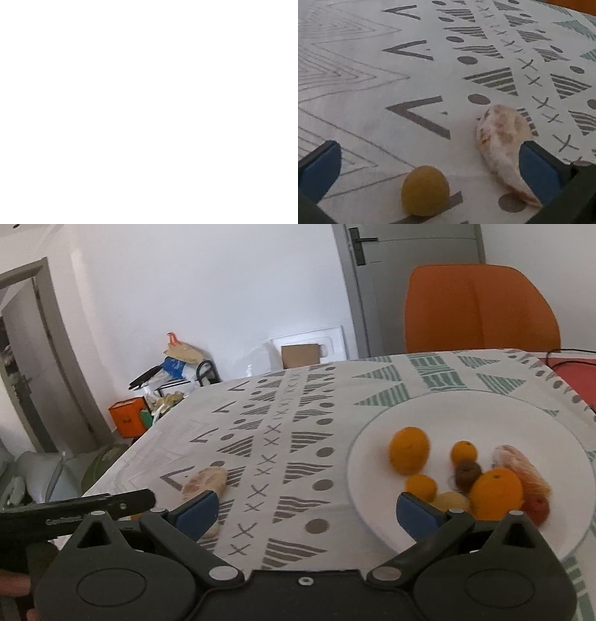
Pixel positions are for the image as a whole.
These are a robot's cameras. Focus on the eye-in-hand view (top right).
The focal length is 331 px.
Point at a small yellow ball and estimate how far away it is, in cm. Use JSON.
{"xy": [425, 190], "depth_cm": 16.0}
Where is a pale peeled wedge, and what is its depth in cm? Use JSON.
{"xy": [504, 148], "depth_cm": 19.8}
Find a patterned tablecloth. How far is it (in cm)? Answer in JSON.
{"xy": [329, 73], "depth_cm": 24.6}
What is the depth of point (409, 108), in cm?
23.1
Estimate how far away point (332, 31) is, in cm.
30.4
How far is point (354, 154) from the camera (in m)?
0.19
